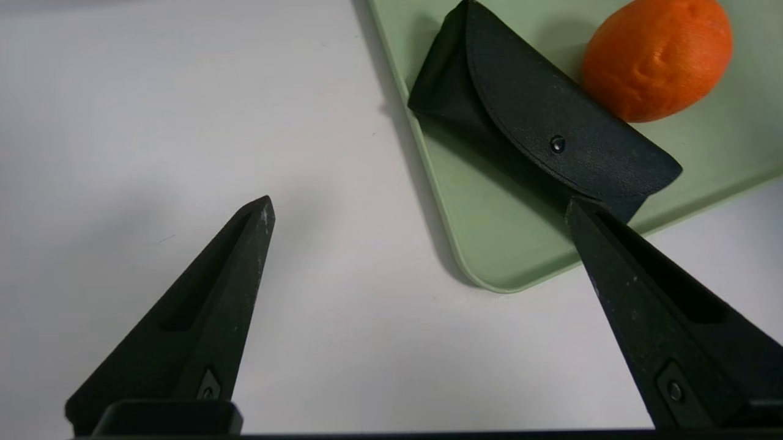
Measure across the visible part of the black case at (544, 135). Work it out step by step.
Real size ≈ 16.1 cm
Endpoints: (432, 46), (637, 210)
Size in pixels = sqrt((637 - 432)^2 + (210 - 46)^2) = 263 px
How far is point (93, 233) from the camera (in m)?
0.198
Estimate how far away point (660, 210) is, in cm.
28.4
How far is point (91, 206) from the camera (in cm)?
19.9
